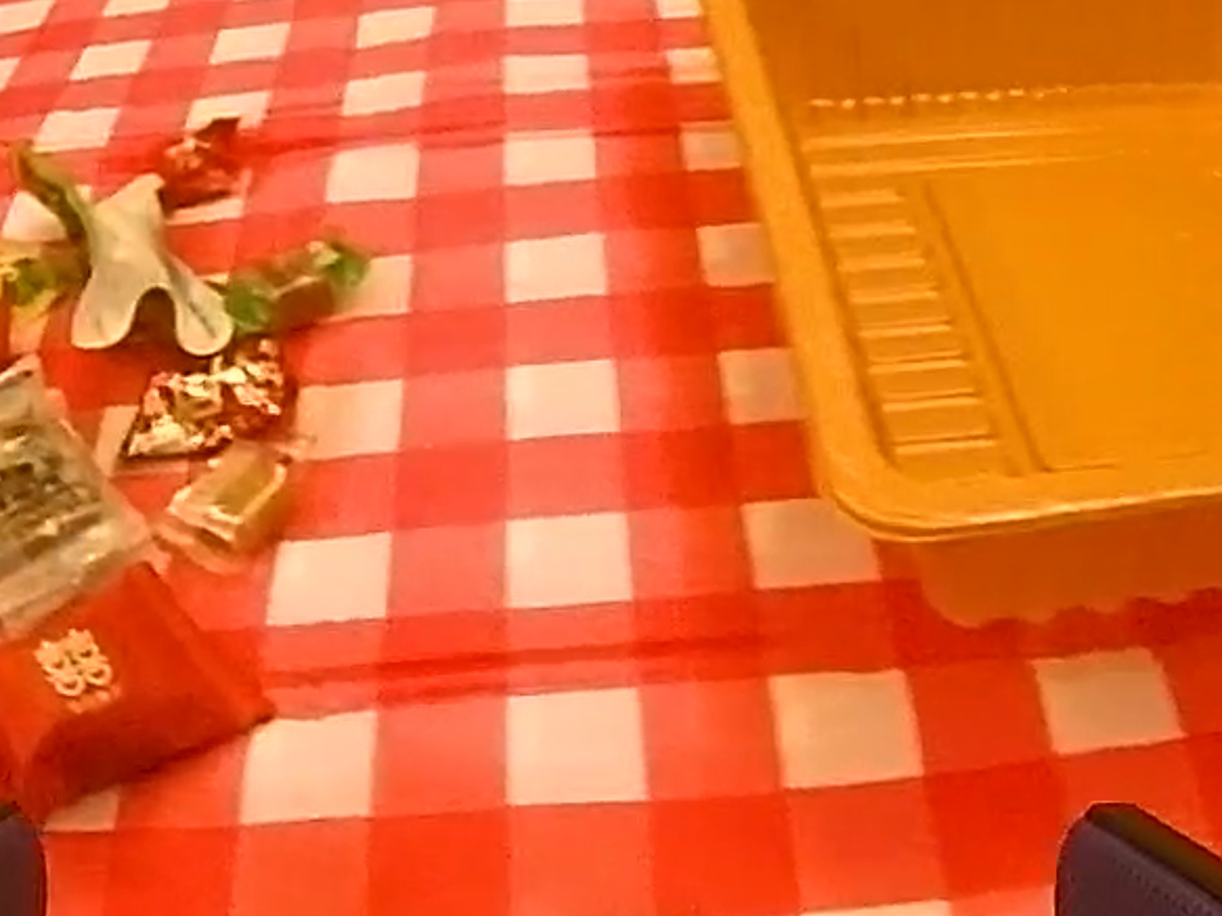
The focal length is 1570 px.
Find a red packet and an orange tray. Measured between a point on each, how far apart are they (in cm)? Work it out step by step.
Red packet: pixel (116, 688), depth: about 31.3 cm
Orange tray: pixel (1176, 271), depth: about 41.4 cm
Gap in the image plane: about 28.3 cm
Depth gap = 41.4 - 31.3 = 10.1 cm
Straight-line distance = sqrt(gap in the image plane^2 + depth gap^2) = sqrt(28.3^2 + 10.1^2) = 30.0 cm
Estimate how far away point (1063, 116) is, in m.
0.473
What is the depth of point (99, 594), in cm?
34.0
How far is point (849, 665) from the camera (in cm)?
32.4
